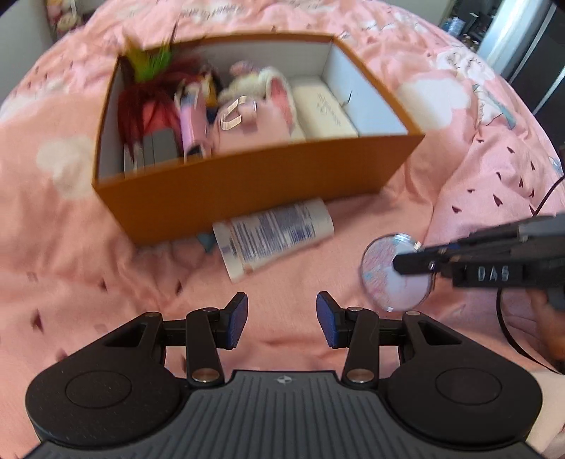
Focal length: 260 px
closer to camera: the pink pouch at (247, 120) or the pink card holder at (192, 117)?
pink card holder

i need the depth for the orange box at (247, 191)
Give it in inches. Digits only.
9.0

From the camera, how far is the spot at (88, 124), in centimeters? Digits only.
25.5

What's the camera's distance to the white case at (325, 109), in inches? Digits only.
13.5

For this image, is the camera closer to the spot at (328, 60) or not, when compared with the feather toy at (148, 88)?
no

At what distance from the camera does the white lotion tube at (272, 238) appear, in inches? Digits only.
10.2

